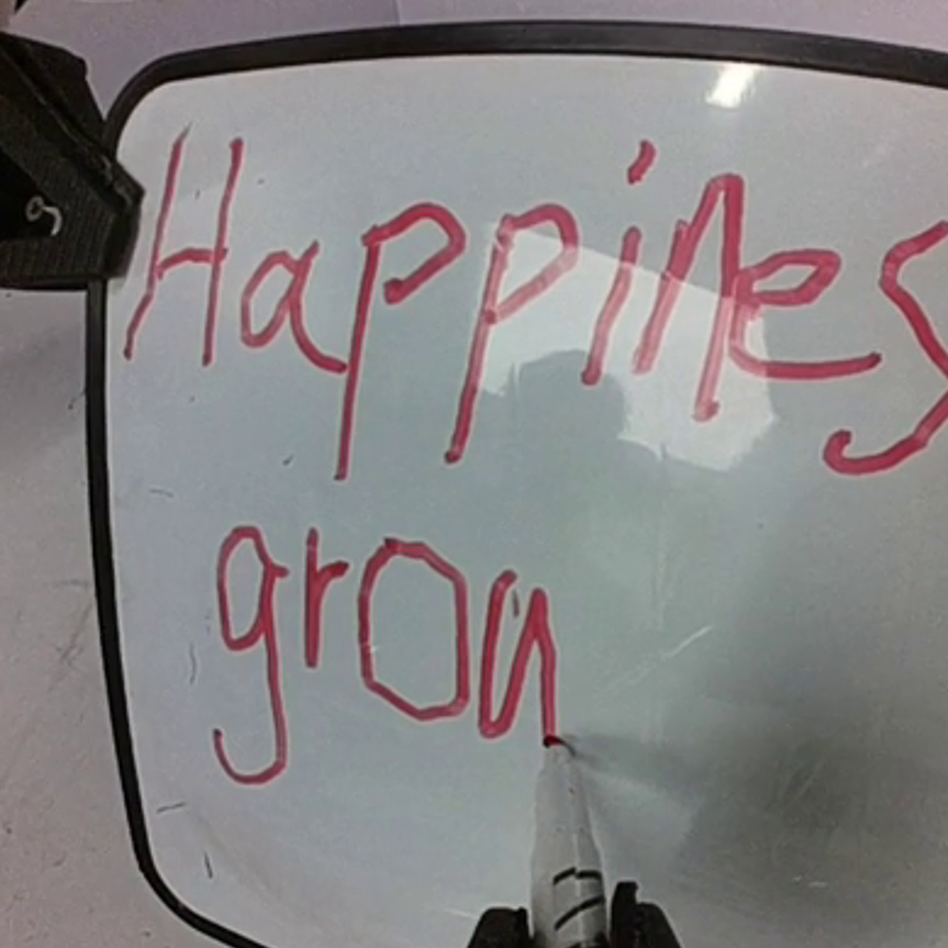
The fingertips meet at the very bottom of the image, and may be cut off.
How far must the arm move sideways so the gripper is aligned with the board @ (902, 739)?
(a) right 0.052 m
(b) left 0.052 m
(a)
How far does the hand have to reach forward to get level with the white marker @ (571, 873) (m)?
0.008 m
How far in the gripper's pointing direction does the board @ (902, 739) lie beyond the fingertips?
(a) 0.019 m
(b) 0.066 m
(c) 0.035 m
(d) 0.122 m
(c)
